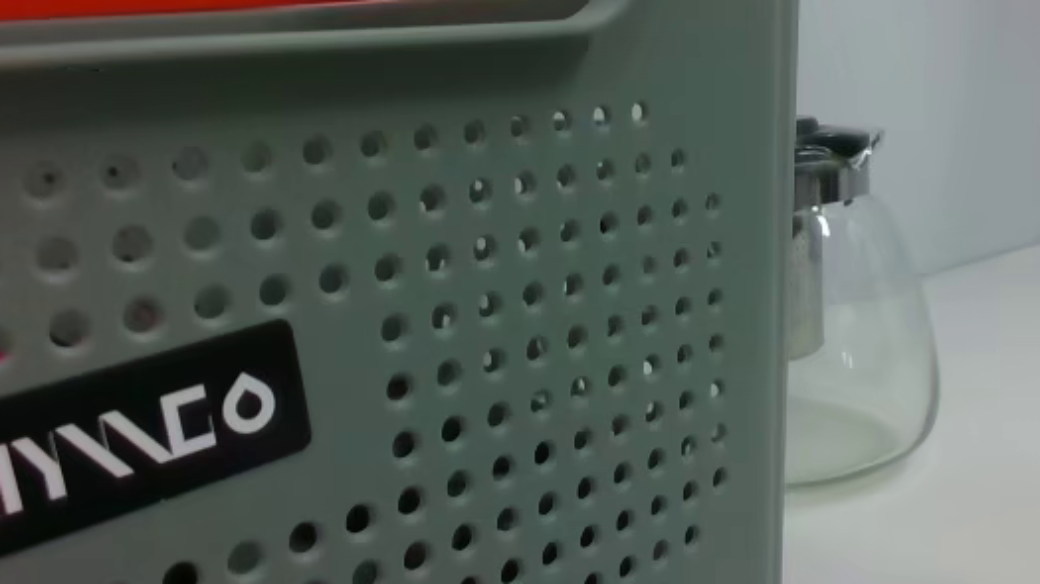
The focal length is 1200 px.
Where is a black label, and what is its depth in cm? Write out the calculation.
Pixel: (30, 468)
Endpoints: (84, 376), (126, 512)
Span in pixels = √((126 - 84)² + (512 - 376)²) = 142 px
Physical span ≈ 2.1 cm
Distance = focal length × physical span / span in pixels = 1200 × 2.1 / 142 = 17.7 cm
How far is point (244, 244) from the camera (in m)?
0.183
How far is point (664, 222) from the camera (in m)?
0.243
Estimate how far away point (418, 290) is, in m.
0.205
